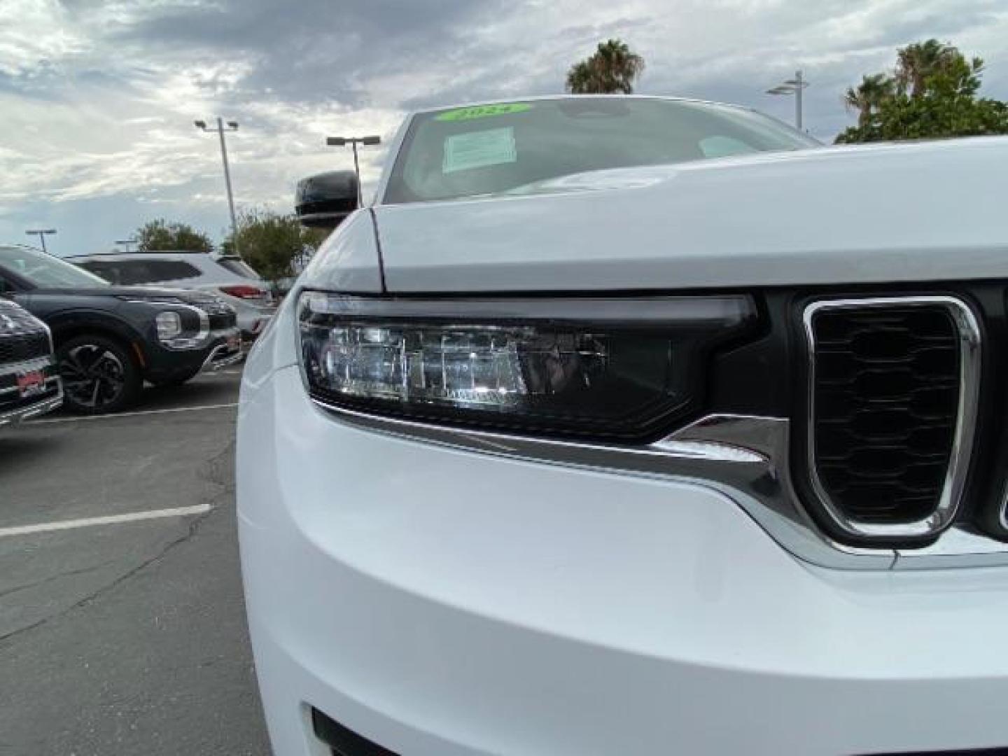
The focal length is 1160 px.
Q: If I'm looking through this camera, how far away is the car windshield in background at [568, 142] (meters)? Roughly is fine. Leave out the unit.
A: 3.78
